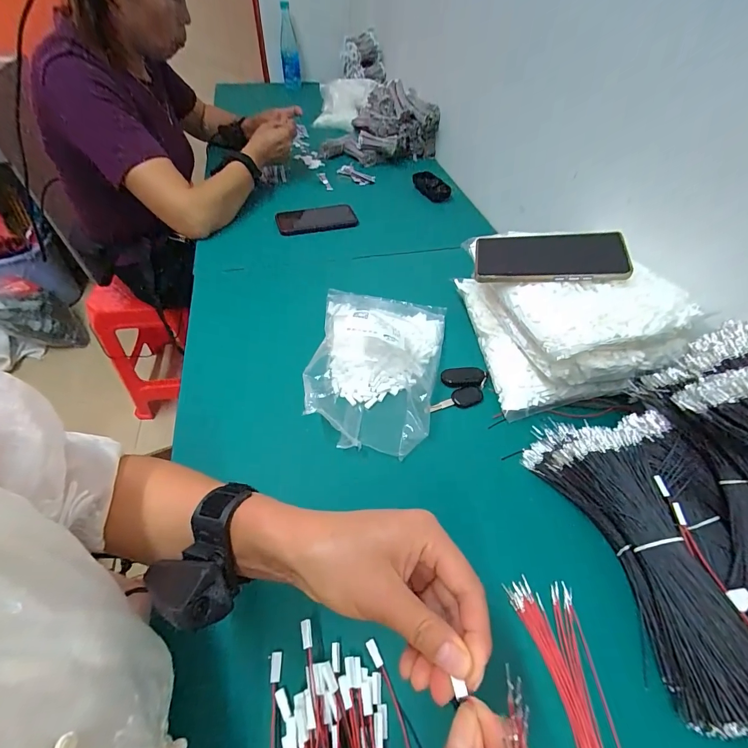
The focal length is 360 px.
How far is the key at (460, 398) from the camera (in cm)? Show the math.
Edge pixels: (431, 406), (483, 398)
Physical span ~ 7.0 cm
Span in pixels = sqrt((483 - 431)**2 + (406 - 398)**2) = 53 px
Distance = focal length * physical span / span in pixels = 360 * 7.0 / 53 = 47.5 cm
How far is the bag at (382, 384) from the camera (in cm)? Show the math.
Edge pixels: (380, 297), (353, 448)
Physical span ~ 19.7 cm
Span in pixels = sqrt((380 - 353)**2 + (448 - 297)**2) = 153 px
Distance = focal length * physical span / span in pixels = 360 * 19.7 / 153 = 46.4 cm
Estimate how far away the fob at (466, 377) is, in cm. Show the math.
Edge pixels: (440, 379), (486, 375)
Physical span ~ 6.2 cm
Span in pixels = sqrt((486 - 440)**2 + (379 - 375)**2) = 46 px
Distance = focal length * physical span / span in pixels = 360 * 6.2 / 46 = 48.5 cm
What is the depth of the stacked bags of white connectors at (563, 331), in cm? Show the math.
Edge pixels: (484, 361), (698, 306)
Physical span ~ 29.1 cm
Span in pixels = sqrt((698 - 484)**2 + (361 - 306)**2) = 221 px
Distance = focal length * physical span / span in pixels = 360 * 29.1 / 221 = 47.4 cm
